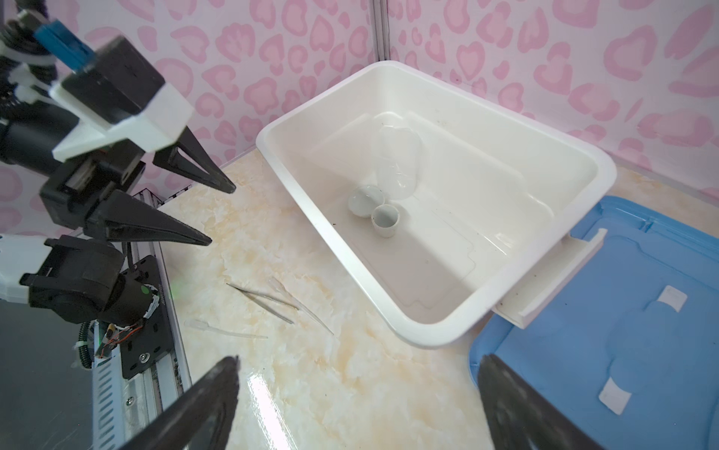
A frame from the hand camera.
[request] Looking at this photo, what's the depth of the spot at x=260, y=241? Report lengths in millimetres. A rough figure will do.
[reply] Around 460 mm.
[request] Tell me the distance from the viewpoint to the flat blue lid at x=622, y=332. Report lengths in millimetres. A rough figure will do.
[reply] Around 284 mm.
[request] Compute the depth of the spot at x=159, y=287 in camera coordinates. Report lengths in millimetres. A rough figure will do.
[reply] Around 436 mm.
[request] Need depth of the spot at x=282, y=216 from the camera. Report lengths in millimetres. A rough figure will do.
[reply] Around 484 mm.
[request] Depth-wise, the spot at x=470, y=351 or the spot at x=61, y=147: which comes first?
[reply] The spot at x=61, y=147.
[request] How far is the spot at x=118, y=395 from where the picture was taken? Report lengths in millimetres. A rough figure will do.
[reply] Around 351 mm.
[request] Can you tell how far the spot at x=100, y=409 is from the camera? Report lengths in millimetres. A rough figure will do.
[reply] Around 345 mm.
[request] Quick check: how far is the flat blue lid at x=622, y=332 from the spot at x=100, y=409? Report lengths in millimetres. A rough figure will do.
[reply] Around 670 mm.
